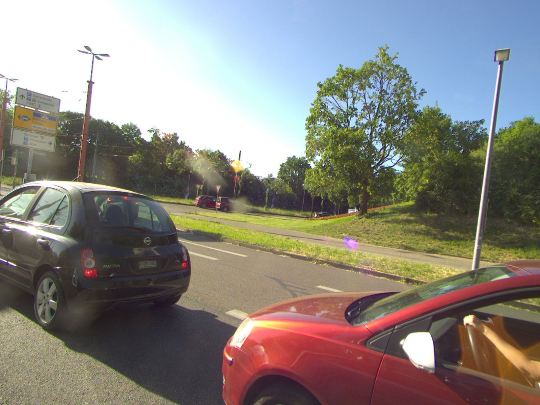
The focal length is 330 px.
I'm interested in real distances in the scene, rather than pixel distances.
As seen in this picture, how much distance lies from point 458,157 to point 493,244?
568 cm

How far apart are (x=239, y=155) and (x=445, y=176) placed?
3397cm

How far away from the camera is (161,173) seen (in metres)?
72.6

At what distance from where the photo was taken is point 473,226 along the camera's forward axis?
17764mm

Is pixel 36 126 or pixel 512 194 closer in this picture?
pixel 512 194

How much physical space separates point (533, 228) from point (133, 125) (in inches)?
2947

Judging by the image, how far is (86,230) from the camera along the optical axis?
3554mm

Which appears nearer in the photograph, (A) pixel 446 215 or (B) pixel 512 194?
(B) pixel 512 194

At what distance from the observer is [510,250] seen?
14.9 m

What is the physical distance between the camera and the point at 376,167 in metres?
21.9

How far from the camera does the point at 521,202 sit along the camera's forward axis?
675 inches

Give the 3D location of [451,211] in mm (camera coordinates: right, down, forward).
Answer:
(11155, 511, 20079)

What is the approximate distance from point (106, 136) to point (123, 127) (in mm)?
11175

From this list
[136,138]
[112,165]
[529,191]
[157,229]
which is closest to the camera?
[157,229]

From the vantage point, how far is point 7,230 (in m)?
4.16

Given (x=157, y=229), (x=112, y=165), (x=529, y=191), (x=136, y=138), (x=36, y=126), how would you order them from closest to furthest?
(x=157, y=229) → (x=529, y=191) → (x=36, y=126) → (x=112, y=165) → (x=136, y=138)

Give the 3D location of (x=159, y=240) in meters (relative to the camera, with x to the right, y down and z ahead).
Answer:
(-1.34, 0.45, 4.07)

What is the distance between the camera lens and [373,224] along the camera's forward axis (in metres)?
21.7

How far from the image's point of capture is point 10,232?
4.11 meters

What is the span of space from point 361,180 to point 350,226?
3525 mm

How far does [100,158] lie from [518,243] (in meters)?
65.4

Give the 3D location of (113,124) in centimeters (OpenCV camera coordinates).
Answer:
(-3421, -1650, 7431)

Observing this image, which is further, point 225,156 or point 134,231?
point 225,156
